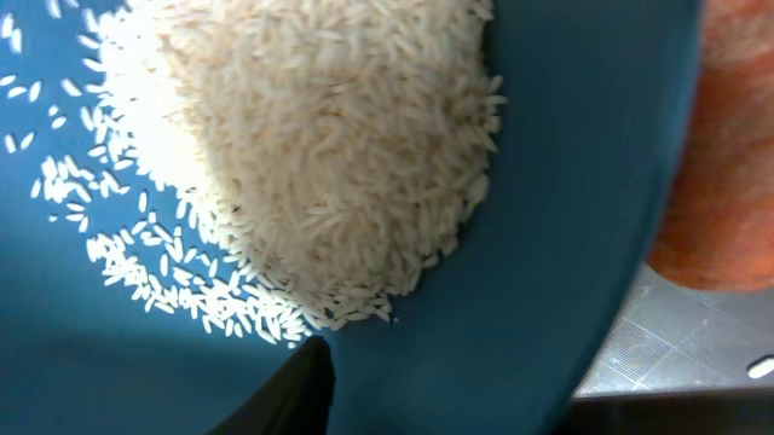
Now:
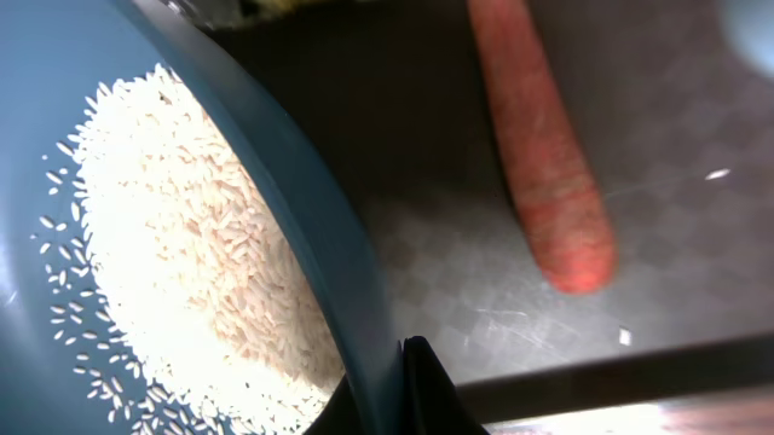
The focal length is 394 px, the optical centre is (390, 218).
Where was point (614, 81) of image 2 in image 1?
out of view
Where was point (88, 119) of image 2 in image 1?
out of view
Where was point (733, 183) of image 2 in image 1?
out of view
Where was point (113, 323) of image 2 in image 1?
out of view
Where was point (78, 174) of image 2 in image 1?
out of view
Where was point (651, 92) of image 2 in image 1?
out of view
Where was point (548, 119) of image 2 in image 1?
out of view
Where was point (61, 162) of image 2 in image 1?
out of view
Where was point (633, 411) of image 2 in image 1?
out of view
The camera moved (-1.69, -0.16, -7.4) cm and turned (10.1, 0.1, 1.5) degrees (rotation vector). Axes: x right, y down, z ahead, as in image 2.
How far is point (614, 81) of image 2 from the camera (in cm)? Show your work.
In image 1: out of view, so can't triangulate
Estimated depth ~ 14.5 cm
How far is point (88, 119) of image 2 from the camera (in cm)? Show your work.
In image 1: out of view, so can't triangulate
Estimated depth ~ 12.0 cm
